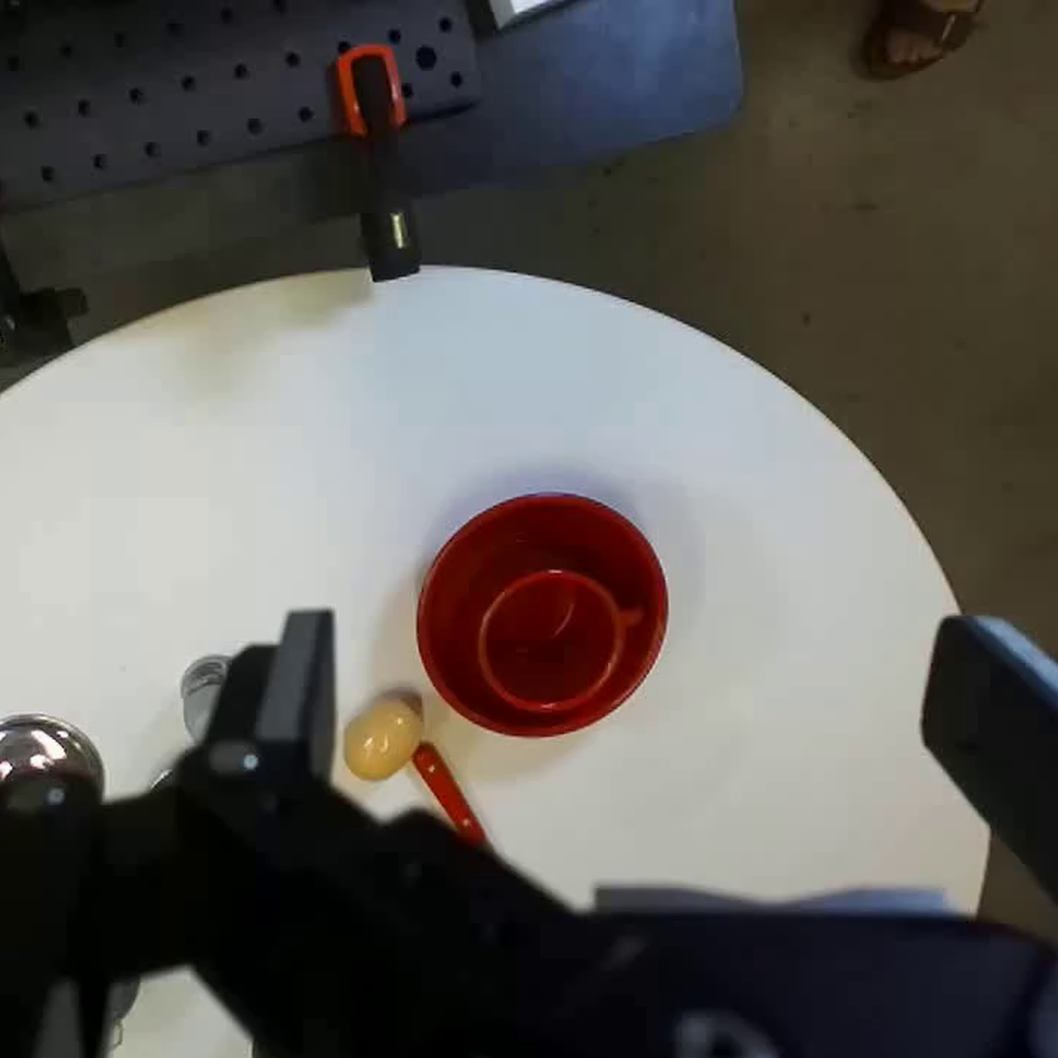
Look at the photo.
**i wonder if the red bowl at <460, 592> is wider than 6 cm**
Yes

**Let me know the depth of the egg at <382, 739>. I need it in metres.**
0.693 m

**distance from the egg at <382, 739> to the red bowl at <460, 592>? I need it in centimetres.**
11.1 cm

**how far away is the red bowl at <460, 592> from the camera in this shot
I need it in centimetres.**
66.3 cm

